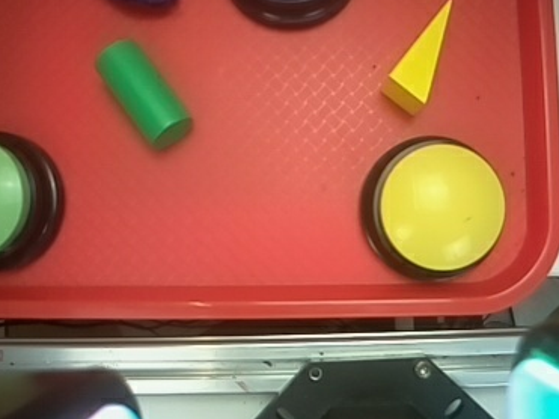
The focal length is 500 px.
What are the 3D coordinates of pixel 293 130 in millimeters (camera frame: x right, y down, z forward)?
(8, -48, 305)

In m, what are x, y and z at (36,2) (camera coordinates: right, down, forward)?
(-0.155, -0.132, 0.324)

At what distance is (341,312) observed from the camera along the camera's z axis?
28.5cm

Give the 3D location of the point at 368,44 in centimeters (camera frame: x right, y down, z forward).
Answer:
(5.4, -10.3, 30.6)

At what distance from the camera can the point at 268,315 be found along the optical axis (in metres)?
0.288

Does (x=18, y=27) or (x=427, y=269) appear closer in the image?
(x=427, y=269)

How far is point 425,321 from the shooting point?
11.43 inches

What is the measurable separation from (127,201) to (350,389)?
17.1cm

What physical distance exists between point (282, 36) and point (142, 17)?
89mm

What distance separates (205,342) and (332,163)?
0.129 m

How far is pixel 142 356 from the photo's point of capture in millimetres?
290

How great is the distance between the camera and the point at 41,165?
0.301m

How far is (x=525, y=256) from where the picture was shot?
28.5 centimetres

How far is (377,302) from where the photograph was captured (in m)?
0.283

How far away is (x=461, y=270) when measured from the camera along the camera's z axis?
10.48 inches

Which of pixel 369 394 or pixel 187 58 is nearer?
pixel 369 394

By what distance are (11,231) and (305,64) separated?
19.5cm

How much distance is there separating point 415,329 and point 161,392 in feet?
0.500

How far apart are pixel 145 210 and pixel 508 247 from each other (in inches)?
8.72

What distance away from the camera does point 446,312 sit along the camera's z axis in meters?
0.282
